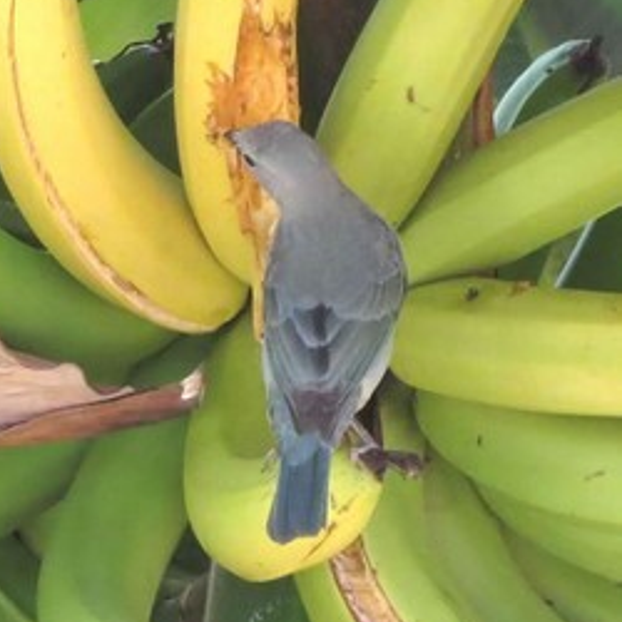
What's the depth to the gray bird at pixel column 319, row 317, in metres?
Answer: ~1.124 metres
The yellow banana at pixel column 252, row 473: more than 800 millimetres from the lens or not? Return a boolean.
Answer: true
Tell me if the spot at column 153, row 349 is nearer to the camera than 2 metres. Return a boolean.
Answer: true
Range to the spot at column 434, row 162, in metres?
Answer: ~1.176 metres
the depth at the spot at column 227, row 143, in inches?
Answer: ~44.3 inches
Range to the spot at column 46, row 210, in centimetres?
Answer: ~112.6 centimetres
